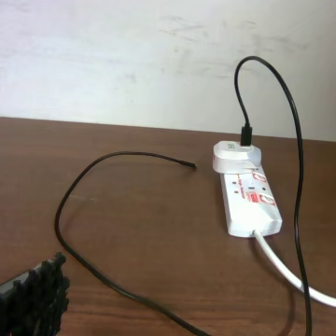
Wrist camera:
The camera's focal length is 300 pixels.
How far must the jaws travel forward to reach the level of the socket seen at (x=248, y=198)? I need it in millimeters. 264 millimeters.
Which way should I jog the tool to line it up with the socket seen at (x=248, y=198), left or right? Right.
